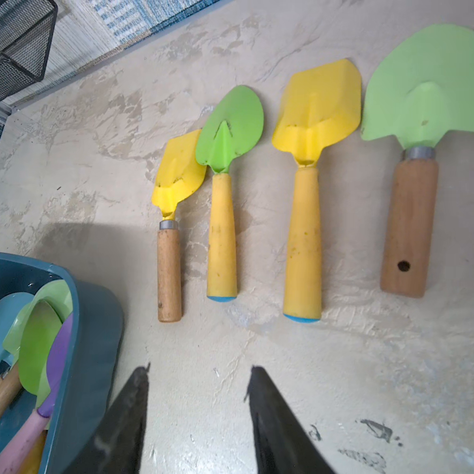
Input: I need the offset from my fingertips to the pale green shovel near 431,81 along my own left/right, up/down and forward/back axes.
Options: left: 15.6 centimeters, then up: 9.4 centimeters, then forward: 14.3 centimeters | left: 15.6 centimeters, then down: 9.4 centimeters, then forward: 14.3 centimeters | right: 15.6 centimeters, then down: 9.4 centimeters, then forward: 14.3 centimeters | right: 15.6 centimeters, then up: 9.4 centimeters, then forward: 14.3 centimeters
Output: right: 15.6 centimeters, then up: 9.4 centimeters, then forward: 14.3 centimeters
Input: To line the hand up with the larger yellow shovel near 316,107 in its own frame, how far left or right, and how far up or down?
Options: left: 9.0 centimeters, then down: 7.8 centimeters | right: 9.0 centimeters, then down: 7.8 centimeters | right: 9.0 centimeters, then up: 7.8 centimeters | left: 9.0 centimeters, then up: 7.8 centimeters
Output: right: 9.0 centimeters, then up: 7.8 centimeters
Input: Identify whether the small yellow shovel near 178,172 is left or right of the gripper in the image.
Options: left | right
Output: left
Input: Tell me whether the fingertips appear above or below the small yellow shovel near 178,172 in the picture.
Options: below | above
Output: below
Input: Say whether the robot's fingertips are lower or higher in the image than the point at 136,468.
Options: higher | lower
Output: higher
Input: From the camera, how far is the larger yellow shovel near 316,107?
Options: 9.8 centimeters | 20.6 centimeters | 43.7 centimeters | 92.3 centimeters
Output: 20.6 centimeters
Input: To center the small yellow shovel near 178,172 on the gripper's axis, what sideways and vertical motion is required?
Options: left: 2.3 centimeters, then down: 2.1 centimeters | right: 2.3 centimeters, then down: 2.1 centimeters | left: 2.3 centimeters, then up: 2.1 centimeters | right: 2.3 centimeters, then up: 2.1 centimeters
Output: left: 2.3 centimeters, then up: 2.1 centimeters
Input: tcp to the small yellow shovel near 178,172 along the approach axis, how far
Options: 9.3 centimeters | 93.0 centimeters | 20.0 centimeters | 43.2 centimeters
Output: 20.0 centimeters
